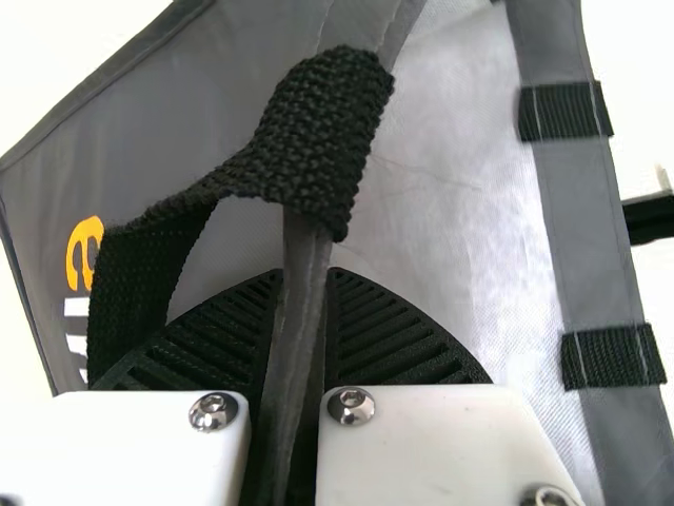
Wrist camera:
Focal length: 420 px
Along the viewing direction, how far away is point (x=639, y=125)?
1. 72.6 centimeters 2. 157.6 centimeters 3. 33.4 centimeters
3.
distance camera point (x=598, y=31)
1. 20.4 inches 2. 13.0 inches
2.
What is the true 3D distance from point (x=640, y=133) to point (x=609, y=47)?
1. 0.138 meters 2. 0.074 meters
2.
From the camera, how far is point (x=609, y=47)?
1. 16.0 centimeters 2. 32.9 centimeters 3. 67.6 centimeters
2.
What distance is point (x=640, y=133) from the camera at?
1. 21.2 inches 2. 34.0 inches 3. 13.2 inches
3.
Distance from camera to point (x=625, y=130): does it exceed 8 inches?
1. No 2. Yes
2.
